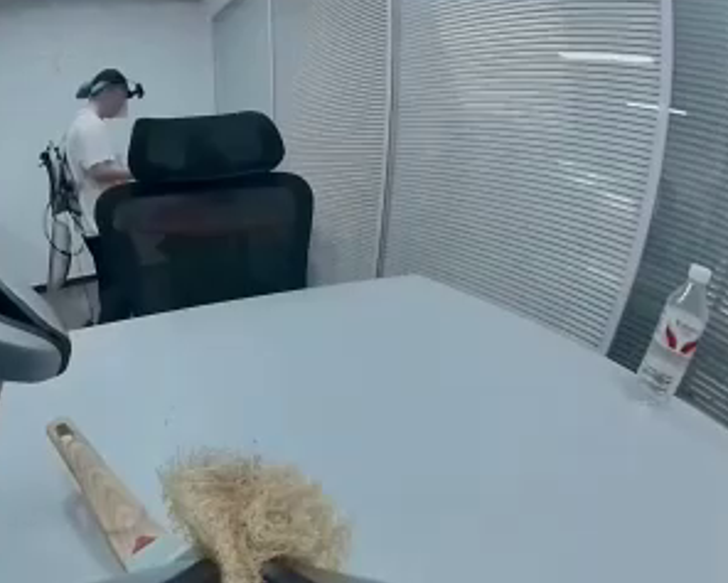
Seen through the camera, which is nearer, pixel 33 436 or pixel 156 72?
pixel 33 436

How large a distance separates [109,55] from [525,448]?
3.71m

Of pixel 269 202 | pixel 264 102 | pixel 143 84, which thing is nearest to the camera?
pixel 269 202

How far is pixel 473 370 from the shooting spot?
0.56 meters

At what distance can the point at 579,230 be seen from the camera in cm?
110.6

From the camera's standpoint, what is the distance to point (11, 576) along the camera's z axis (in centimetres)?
14.0

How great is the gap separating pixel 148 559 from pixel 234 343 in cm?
39.3

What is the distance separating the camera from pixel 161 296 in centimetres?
70.3

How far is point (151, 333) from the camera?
548 millimetres

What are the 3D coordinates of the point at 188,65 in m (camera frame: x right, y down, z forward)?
(-1.342, -2.024, 2.873)

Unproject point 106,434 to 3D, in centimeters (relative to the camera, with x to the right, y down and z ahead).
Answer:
(-26.9, 14.4, 31.0)

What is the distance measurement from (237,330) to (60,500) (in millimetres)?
392

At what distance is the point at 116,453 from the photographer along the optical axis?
0.947 feet

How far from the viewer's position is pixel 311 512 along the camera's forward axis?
102 millimetres

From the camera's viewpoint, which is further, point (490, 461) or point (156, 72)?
point (156, 72)

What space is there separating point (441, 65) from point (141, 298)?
4.336 ft

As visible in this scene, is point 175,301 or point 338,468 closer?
point 338,468

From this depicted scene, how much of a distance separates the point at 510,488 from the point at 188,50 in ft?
12.28

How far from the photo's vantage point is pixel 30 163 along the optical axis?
2248 millimetres

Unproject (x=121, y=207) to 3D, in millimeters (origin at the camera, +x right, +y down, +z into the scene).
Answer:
(-456, -189, 642)

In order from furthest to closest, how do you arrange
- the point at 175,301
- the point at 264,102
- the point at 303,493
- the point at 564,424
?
the point at 264,102
the point at 175,301
the point at 564,424
the point at 303,493

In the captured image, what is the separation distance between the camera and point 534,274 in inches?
48.28

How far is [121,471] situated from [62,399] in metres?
0.17
